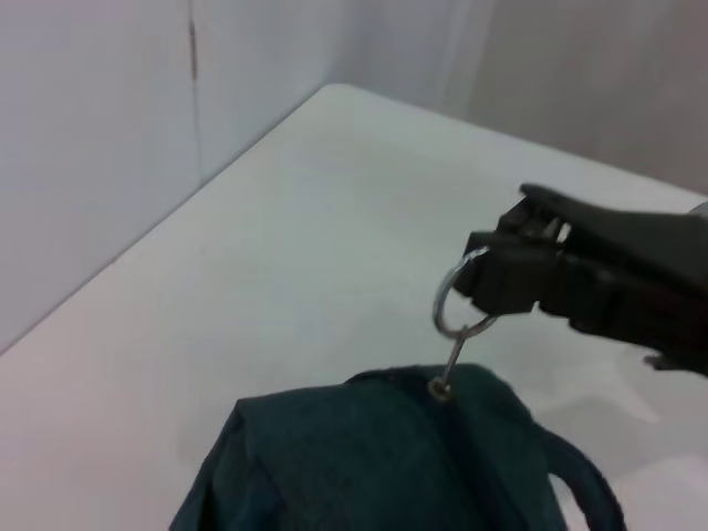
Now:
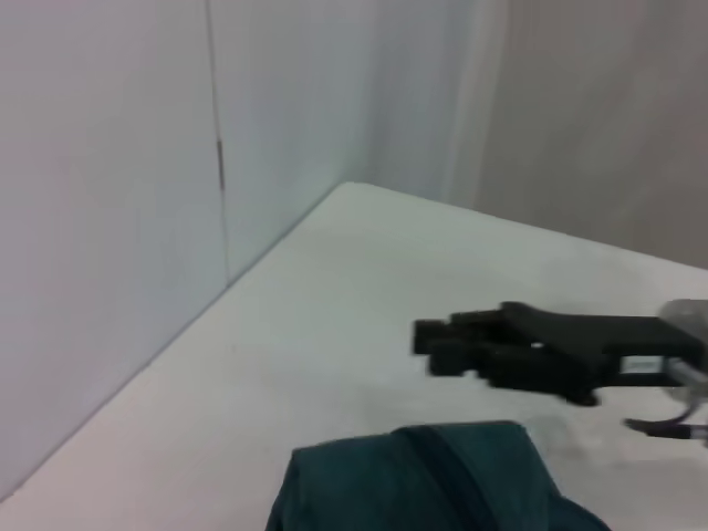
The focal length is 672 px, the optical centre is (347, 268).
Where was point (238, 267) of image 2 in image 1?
[212, 165]
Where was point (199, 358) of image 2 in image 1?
[168, 259]
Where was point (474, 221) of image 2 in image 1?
[464, 131]
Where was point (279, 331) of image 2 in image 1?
[253, 235]
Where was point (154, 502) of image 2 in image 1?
[115, 403]
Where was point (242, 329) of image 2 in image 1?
[214, 231]
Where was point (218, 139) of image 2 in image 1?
[191, 20]
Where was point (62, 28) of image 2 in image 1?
out of view
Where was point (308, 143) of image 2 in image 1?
[292, 34]
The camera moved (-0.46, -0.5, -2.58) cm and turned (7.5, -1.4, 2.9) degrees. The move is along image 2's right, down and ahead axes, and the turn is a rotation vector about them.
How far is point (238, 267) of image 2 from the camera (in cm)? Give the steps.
In image 1: (212, 165)
Lens distortion: small
Corrected for the turn = (212, 165) rotated by (-7.5, 1.4, -2.9) degrees = (228, 260)
Parallax in x = 228 - 238 = -10 px
Pixels from centre = 228 - 347 = -119 px
Depth = (focal length × move right - pixels from centre × move ahead) / parallax = (672 × (-0.46) - (-119) × (-2.58)) / (-10) = (-309.12 - 307.02) / (-10) = -616.14 / (-10) = 61.6 cm
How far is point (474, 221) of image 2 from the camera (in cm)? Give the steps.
In image 1: (464, 131)
Lens distortion: small
Corrected for the turn = (464, 131) rotated by (-7.5, 1.4, -2.9) degrees = (474, 214)
Parallax in y = 214 - 221 = -7 px, too small to triangulate
Depth by eye ≈ 75.3 cm
